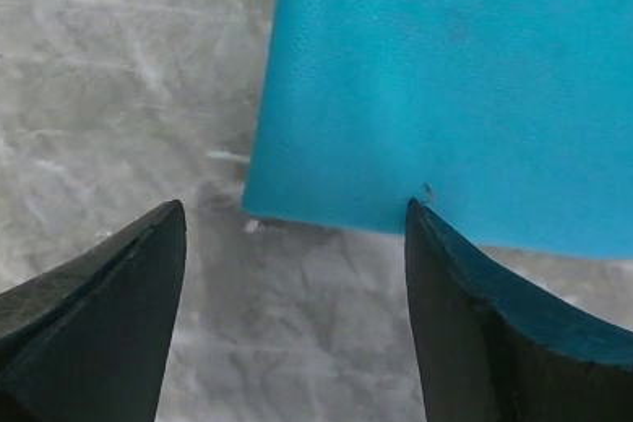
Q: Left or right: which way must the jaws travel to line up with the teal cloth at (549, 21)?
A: I'd say right.
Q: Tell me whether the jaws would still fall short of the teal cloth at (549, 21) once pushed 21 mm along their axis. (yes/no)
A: yes
